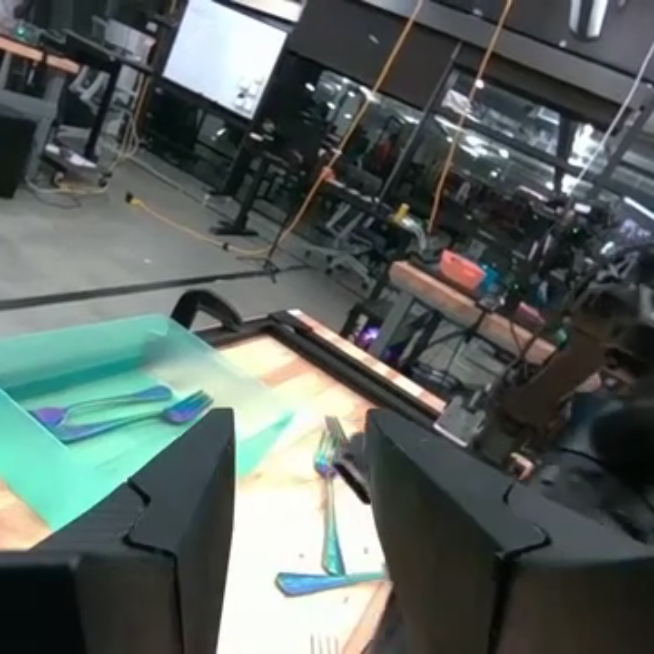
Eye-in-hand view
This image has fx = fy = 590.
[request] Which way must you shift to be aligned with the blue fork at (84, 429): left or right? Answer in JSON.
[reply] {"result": "left"}
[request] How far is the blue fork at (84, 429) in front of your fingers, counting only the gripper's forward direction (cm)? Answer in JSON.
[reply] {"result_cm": 33.9}
